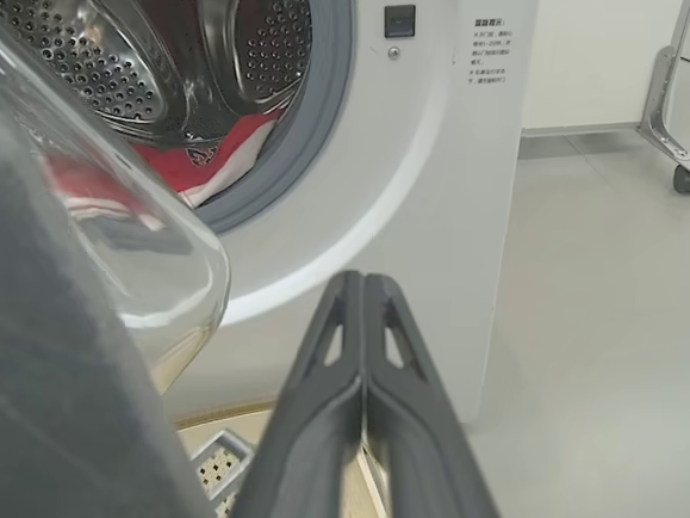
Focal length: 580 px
Point to the steel drum, then give the depth in m.

x=87, y=14, 0.63 metres

